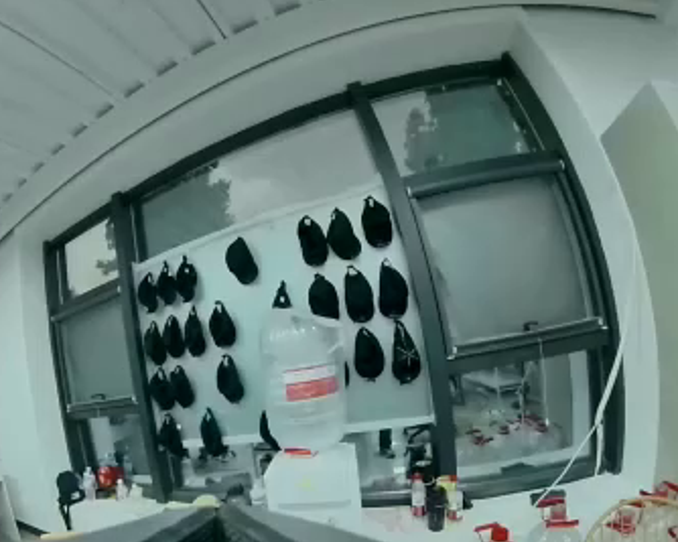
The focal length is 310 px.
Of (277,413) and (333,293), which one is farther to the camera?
(333,293)

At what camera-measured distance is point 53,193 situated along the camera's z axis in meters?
1.66

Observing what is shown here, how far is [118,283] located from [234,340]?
93.2 centimetres

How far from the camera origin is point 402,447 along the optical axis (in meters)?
1.47

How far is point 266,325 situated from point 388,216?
35.25 inches

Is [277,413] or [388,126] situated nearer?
[277,413]

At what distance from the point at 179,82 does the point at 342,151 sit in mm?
987

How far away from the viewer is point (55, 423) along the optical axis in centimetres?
144.2

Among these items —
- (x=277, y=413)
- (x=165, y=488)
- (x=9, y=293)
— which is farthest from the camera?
(x=9, y=293)

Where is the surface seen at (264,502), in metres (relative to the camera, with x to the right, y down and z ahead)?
(-0.274, 1.041, 1.119)

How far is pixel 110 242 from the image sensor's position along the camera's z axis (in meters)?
1.91

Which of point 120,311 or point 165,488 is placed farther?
point 120,311

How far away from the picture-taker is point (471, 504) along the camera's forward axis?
1.22 m

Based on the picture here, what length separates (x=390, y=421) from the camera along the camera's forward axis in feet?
4.80

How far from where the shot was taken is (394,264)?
1.62 meters

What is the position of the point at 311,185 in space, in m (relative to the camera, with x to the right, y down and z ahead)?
(-0.138, -0.475, 1.787)

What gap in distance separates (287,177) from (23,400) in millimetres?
2496

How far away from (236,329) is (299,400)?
33.95 inches

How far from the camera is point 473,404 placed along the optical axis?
1.48 meters

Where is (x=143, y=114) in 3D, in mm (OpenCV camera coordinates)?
(-1052, -1005, 1577)

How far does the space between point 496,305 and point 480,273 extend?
166 mm

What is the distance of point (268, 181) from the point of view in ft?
6.00

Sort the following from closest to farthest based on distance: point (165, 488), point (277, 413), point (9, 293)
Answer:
point (277, 413), point (165, 488), point (9, 293)
